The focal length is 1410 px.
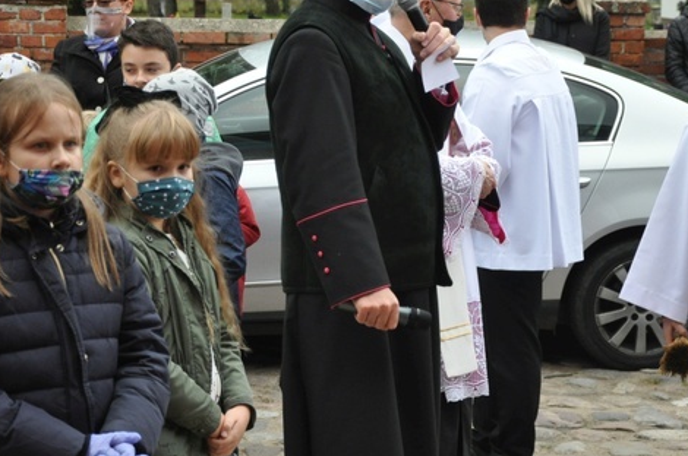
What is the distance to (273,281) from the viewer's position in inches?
291

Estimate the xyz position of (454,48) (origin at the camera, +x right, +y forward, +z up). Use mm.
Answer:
(310, 3942, 504)

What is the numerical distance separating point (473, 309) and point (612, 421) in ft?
7.06

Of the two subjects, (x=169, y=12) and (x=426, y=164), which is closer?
(x=426, y=164)

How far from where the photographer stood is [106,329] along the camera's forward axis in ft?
10.5

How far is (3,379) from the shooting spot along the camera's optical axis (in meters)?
3.08

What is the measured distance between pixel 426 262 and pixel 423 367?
0.99 feet

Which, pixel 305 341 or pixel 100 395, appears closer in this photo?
pixel 100 395

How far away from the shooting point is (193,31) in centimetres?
1098

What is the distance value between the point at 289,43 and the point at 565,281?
420cm

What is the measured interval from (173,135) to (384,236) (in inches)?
25.4

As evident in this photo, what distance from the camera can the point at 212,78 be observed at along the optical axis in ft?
25.4

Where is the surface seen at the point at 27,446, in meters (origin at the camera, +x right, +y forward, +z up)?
(-0.67, 3.00, -0.46)

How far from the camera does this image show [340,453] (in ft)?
12.7

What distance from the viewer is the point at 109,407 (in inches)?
126

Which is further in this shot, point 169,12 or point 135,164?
point 169,12

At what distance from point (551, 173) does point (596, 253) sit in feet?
6.08

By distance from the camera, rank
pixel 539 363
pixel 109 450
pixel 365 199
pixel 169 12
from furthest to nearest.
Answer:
1. pixel 169 12
2. pixel 539 363
3. pixel 365 199
4. pixel 109 450

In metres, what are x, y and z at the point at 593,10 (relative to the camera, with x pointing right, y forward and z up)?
(1.83, 10.24, 1.59)

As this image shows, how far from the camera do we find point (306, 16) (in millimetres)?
3850

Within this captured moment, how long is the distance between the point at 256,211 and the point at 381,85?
346cm

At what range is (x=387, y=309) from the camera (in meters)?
3.59

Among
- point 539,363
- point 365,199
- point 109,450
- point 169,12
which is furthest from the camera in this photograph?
point 169,12
